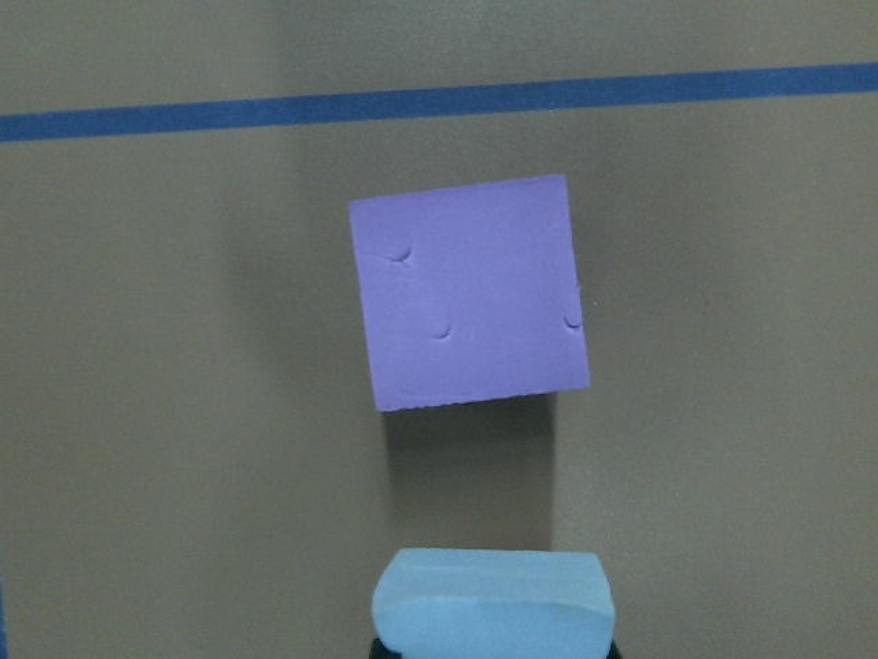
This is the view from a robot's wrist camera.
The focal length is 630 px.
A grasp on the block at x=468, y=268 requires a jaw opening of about 6.0 cm.
